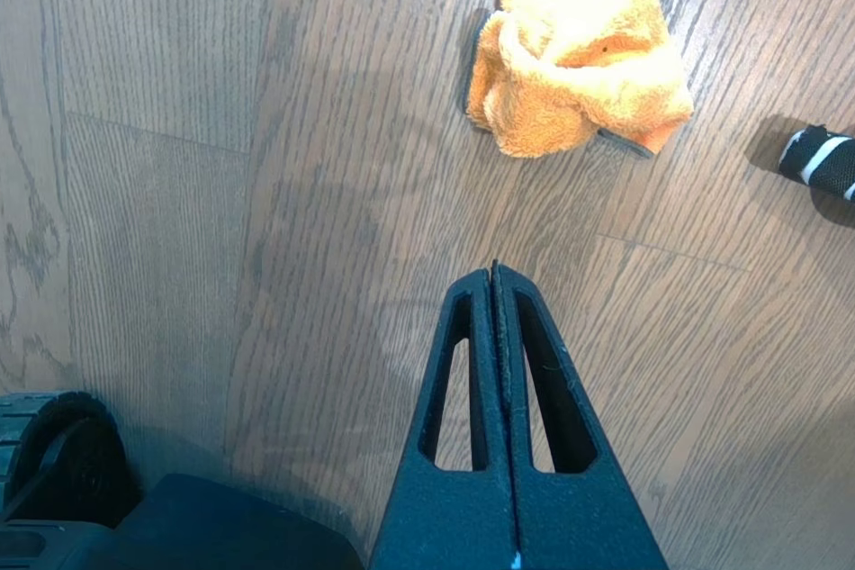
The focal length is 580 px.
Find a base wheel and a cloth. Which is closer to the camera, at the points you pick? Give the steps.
Base wheel: pixel (0, 453), depth ≈ 38.4 cm
Cloth: pixel (577, 64), depth ≈ 32.0 cm
Depths: 32.0 < 38.4
Closer to the camera: cloth
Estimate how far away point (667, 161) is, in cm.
40.1
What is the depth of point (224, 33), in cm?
36.7
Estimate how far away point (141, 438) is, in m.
0.510
